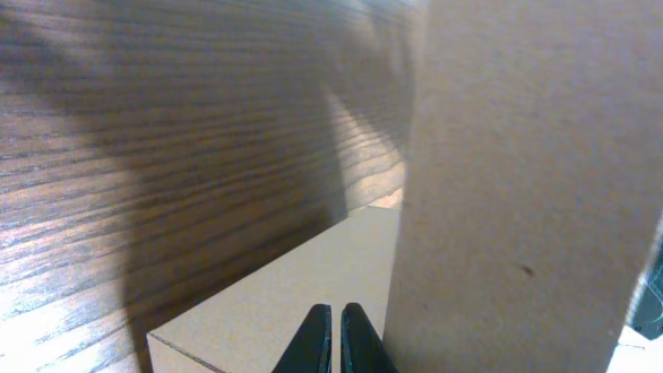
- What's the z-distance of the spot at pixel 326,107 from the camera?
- roughly 0.290 m
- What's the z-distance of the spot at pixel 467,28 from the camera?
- roughly 0.057 m
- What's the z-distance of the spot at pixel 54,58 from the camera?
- roughly 0.138 m
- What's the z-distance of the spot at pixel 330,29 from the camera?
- roughly 0.301 m
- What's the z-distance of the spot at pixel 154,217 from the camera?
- roughly 0.168 m
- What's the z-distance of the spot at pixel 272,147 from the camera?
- roughly 0.236 m
